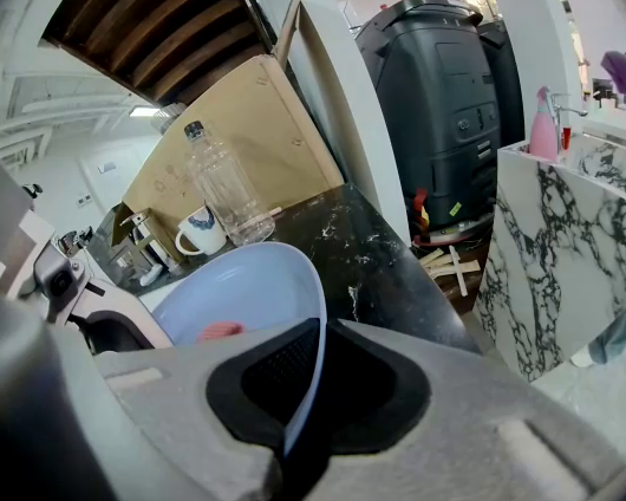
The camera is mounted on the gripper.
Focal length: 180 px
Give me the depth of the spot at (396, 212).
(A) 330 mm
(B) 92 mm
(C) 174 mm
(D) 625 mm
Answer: D
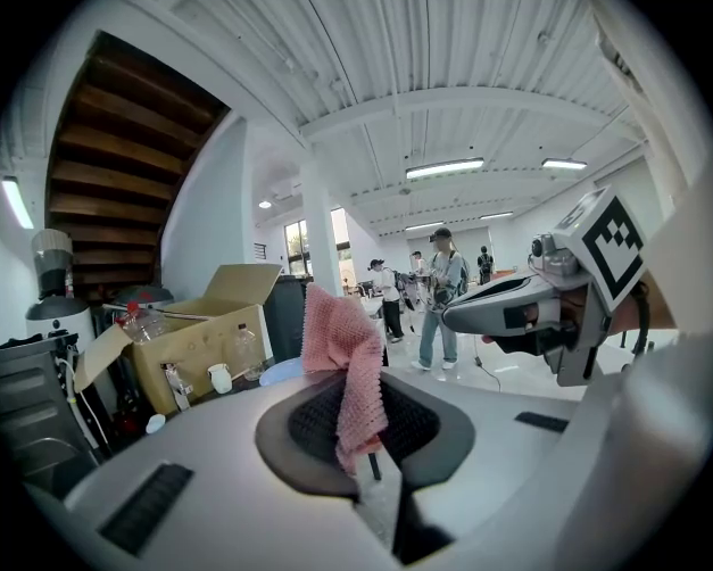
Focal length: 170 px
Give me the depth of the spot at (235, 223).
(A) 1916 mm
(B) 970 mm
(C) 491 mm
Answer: B
